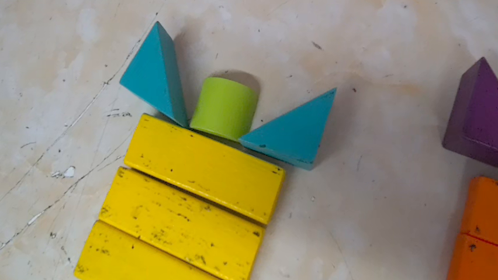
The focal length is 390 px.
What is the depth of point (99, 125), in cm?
25.0
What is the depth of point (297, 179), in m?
0.225
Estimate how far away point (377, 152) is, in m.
0.223
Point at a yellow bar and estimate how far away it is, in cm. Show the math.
Position in the image: (197, 232)
Endpoints: (109, 192), (255, 259)
Size in pixels = √((255 - 109)² + (259 - 192)²) = 161 px
Real size ≈ 8.8 cm
Distance = focal length · real size / size in pixels = 390 · 8.8 / 161 = 21.3 cm
